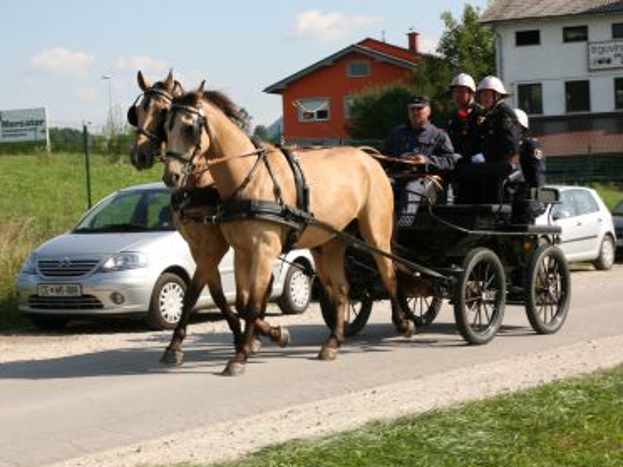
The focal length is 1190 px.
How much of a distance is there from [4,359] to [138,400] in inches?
143

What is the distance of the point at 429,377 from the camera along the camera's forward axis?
9821 mm

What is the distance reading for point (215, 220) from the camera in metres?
9.88

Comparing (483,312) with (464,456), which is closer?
(464,456)

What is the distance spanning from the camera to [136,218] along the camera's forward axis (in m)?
15.1

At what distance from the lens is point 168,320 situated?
14246 millimetres

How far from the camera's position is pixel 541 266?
41.3 ft

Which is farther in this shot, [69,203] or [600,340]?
[69,203]

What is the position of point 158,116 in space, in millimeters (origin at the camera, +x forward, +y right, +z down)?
(9572, -1234, -944)

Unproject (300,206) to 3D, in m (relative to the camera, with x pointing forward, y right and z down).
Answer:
(10.39, -0.10, -0.23)

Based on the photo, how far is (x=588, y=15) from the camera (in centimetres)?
5971

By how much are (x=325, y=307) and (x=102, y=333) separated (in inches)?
140

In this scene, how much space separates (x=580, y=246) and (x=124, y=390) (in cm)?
1511

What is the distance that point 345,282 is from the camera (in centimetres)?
1150

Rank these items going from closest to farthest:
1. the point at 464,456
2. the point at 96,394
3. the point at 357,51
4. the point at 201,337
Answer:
1. the point at 464,456
2. the point at 96,394
3. the point at 201,337
4. the point at 357,51

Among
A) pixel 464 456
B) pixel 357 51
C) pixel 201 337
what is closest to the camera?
pixel 464 456

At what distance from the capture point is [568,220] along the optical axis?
74.5ft

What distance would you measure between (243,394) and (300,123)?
66.0m

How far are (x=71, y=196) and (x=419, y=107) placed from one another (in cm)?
1290

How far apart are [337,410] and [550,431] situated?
1.88 m

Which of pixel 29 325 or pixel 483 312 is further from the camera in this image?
pixel 29 325

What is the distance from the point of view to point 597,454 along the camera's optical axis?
20.5 ft

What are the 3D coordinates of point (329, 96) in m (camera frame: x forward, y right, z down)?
(74.00, 1.09, -8.52)
